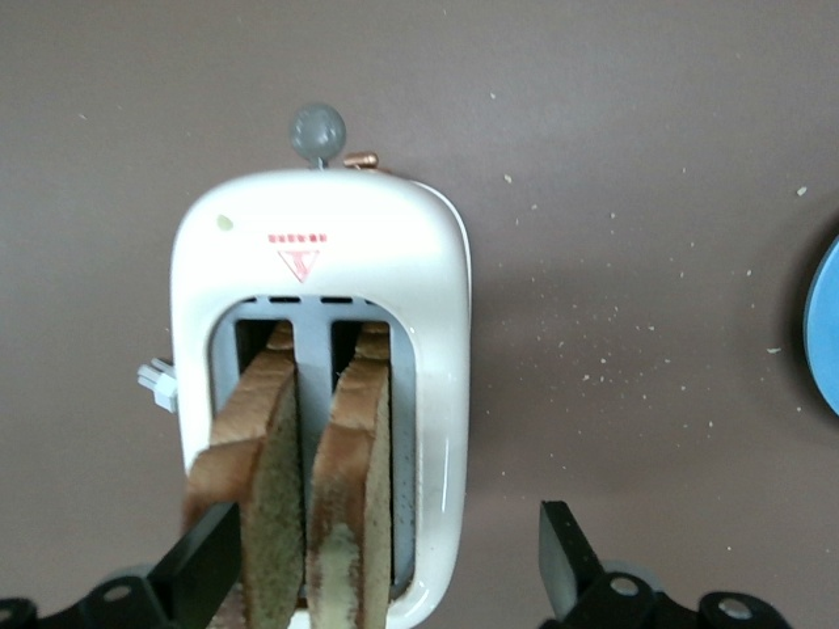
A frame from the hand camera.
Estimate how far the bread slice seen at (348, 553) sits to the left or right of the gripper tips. 1.3 centimetres to the left
